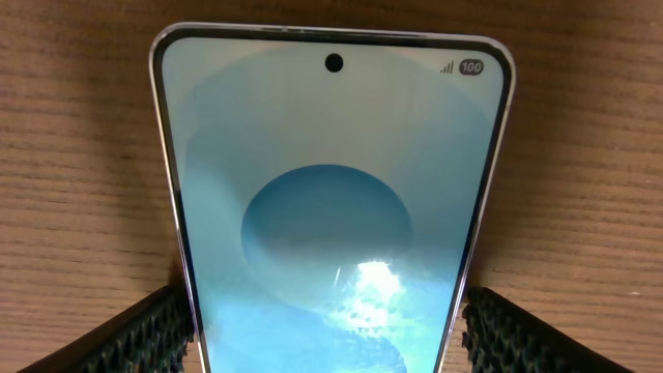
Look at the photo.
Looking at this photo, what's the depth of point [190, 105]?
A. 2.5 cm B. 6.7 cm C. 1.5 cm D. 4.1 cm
B
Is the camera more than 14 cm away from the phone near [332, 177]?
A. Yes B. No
B
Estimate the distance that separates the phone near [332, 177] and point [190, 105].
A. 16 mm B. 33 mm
B
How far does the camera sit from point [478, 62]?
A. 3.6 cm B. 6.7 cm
B
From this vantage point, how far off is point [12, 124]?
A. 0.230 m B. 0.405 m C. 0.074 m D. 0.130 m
C
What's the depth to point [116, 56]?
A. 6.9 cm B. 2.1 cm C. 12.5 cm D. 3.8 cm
A
